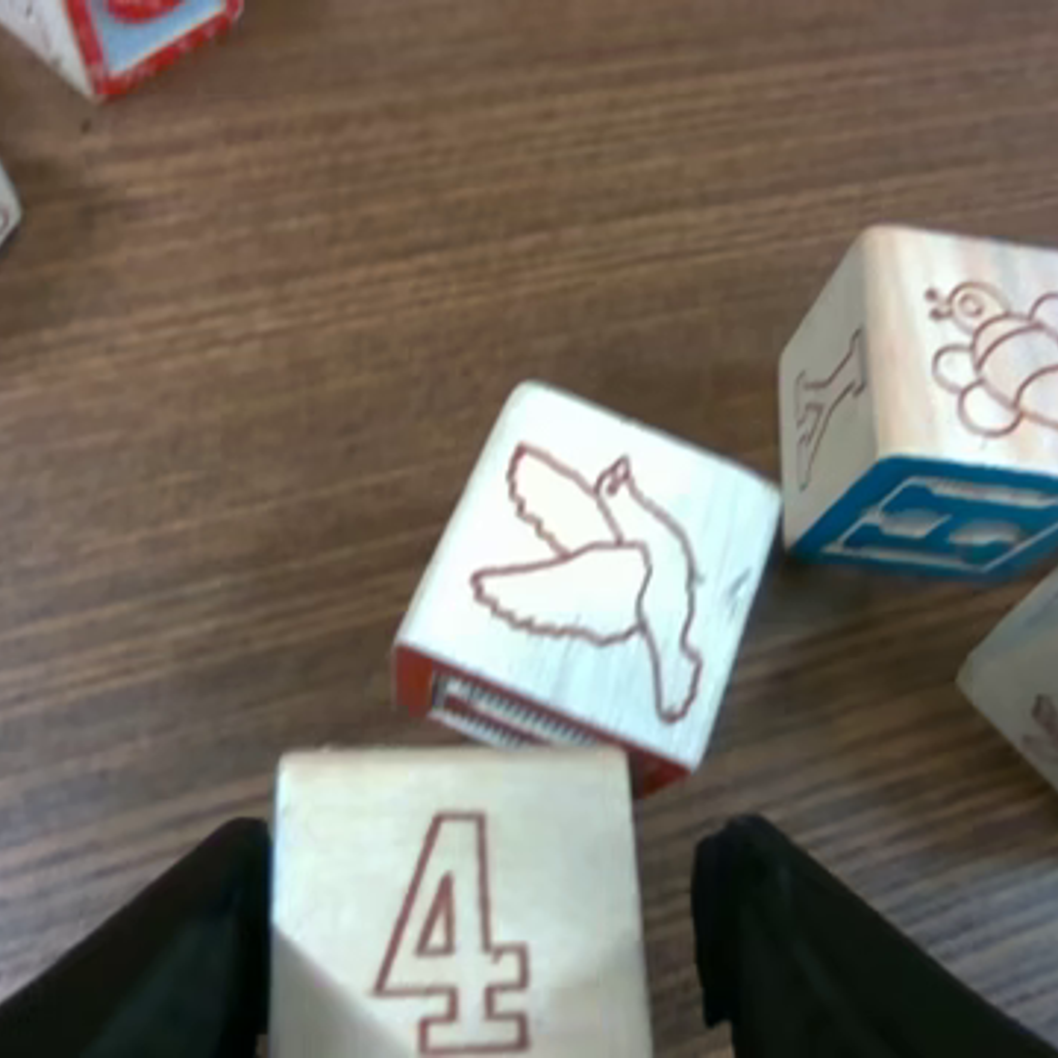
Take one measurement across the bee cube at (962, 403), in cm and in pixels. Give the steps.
Actual size ≈ 4.2 cm
Edge pixels: (962, 236), (962, 574)
Size in pixels = 574 - 236 = 338 px
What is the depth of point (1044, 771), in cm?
11.6
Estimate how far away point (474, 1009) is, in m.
0.072
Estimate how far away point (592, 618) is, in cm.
8.9
